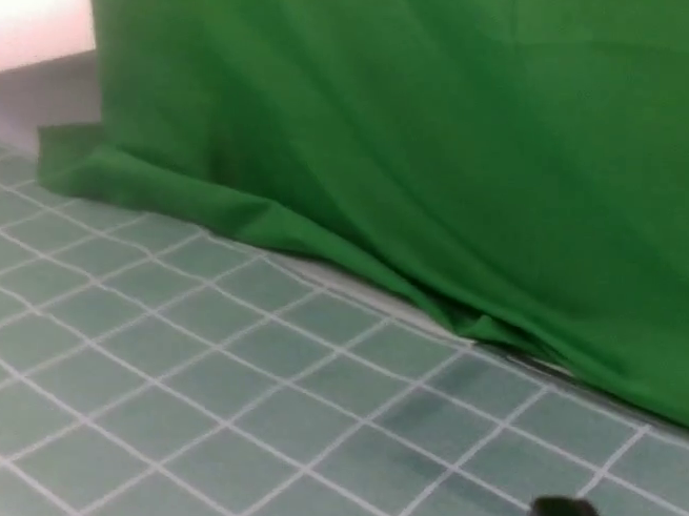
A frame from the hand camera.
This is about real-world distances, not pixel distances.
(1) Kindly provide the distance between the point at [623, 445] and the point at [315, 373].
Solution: 0.146 meters
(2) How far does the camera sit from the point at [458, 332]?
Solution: 0.483 meters
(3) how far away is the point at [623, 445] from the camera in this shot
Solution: 0.406 meters
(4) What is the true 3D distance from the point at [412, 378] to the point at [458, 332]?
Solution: 0.045 meters
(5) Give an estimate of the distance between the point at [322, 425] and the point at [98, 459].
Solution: 0.096 meters
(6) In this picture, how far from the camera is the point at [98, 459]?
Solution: 0.402 meters
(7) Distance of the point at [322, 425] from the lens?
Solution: 0.421 meters
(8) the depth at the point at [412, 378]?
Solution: 0.451 meters
